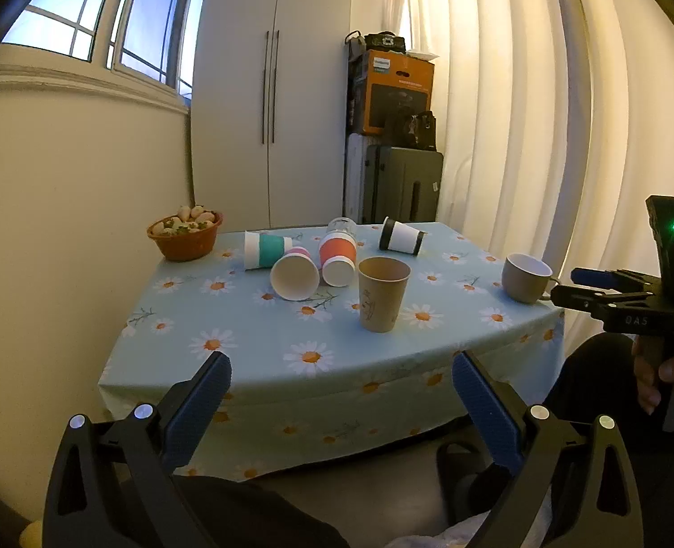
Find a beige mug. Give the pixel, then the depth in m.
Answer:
(524, 278), 0.406 m

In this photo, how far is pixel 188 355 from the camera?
1.007 ft

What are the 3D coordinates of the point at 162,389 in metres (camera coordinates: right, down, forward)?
(-0.207, 0.135, 0.260)

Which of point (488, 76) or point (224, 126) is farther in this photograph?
point (224, 126)

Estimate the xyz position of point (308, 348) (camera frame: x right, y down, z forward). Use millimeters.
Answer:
(-35, 93, 339)

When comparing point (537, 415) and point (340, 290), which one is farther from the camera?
point (340, 290)

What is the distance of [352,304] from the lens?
0.428 m

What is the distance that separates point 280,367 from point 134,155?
1.024 meters

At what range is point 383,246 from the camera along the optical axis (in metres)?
0.604

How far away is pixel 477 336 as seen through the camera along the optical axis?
36.2 cm

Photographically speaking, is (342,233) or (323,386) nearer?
(323,386)

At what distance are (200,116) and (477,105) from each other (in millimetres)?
1567

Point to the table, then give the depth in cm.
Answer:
[252, 358], 31.6 cm

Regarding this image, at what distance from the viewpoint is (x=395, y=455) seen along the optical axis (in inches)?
22.36

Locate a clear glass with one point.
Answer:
[341, 224]

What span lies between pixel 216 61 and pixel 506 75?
1607 mm

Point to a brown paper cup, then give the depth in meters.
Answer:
[382, 293], 0.334 meters

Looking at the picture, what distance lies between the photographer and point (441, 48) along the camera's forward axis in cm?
118.6

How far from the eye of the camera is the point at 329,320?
392 millimetres

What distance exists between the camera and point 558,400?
0.759ft

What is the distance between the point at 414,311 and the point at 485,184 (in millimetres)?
1044
